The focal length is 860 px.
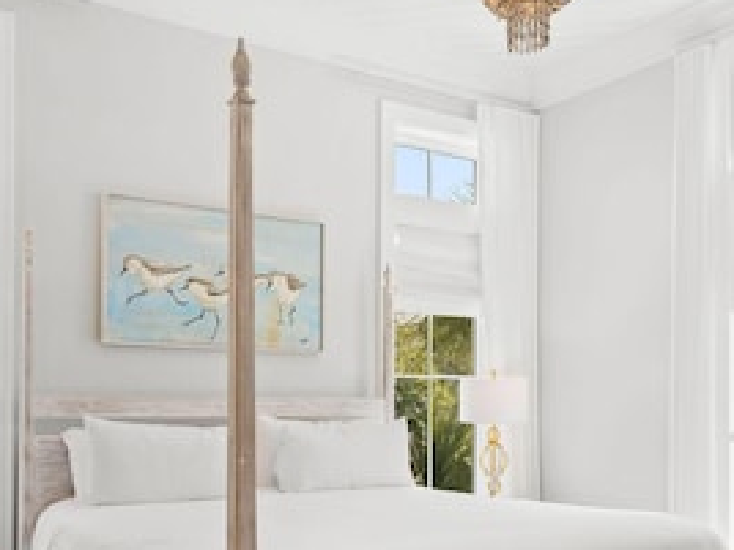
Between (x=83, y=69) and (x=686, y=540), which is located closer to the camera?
(x=686, y=540)

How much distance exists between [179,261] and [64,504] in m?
1.26

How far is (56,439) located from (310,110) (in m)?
2.15

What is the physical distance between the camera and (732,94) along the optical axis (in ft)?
14.2

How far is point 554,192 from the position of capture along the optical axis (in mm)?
5288

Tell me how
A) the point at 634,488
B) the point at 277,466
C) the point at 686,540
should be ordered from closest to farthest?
the point at 686,540, the point at 277,466, the point at 634,488

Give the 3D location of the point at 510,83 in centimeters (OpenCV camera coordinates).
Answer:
(83, -111, 532)

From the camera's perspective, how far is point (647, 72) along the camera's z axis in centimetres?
481

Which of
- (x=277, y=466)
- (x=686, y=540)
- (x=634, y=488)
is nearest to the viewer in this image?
(x=686, y=540)

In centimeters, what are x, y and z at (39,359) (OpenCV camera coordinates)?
(-142, 37, 358)

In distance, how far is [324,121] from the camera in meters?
4.64

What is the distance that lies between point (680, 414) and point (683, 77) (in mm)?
1666

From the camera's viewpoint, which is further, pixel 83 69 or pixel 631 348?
pixel 631 348

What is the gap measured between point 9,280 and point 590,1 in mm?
3030

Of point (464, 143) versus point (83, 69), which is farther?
point (464, 143)

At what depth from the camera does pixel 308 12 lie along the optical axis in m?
4.43

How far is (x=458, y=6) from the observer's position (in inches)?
175

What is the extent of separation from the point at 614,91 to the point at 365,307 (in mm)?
1827

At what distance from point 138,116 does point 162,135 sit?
0.14 meters

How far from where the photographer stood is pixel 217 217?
4.11 metres

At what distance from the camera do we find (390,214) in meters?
4.78

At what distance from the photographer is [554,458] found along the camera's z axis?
506 centimetres

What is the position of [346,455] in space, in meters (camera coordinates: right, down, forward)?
(-0.10, 0.82, 3.81)
